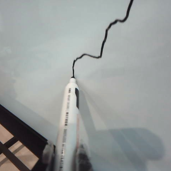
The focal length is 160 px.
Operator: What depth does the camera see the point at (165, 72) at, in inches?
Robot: It's roughly 4.8in from the lens.
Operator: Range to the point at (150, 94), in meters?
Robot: Around 0.137m.
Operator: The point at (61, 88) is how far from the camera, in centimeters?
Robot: 22.2cm, roughly.
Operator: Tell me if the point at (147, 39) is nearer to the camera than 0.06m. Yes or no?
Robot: no
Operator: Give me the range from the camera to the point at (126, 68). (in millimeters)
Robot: 140mm.
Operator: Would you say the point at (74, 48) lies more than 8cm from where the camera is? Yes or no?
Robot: yes
